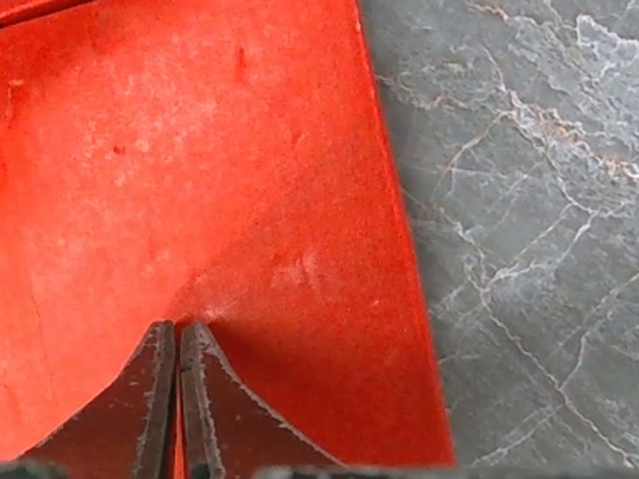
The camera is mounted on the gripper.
Q1. Is the spot at [352, 7] nearer the camera than the spot at [633, 329], or is it the reverse? Answer in JSON.
A1. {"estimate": "spot at [352, 7]"}

Q2. For this image, determine the depth of the spot at [381, 458]. Answer in m. Answer in JSON.
A2. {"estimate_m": 0.152}

Q3. how far away is the spot at [624, 94] from the camera in this shot
Answer in m. Answer in JSON.
A3. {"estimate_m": 0.170}

Q4. Give me the range from the camera to the spot at [279, 127]. Answer in m. Answer in JSON.
A4. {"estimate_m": 0.148}

Q5. Estimate the distance between the camera and the spot at [62, 237]. Answer in m. Answer in JSON.
A5. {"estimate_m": 0.150}

Q6. Estimate, in the real 3D scene, the distance from the spot at [381, 458] to the spot at [352, 7]. Answer in m. Answer in JSON.
A6. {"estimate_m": 0.091}

Q7. Estimate the distance that separates the spot at [633, 329] and the spot at [279, 127]. Answer in m. Answer in JSON.
A7. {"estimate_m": 0.090}

